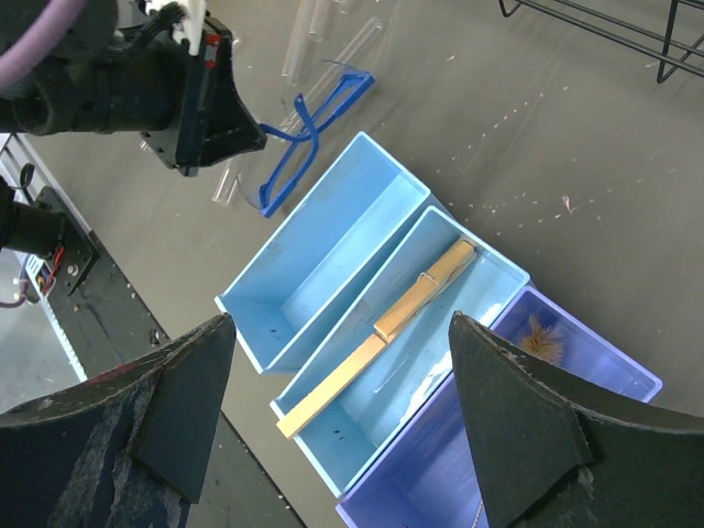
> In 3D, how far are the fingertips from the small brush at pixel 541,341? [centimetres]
roughly 16.4cm
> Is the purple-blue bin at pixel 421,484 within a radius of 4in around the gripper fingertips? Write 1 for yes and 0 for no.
0
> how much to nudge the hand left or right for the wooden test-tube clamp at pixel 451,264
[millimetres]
Should be 72mm right.
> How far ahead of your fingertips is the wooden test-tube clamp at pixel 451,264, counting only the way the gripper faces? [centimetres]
That'd be 11.1cm.
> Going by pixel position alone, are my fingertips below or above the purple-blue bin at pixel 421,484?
In the picture, the fingertips are above the purple-blue bin at pixel 421,484.
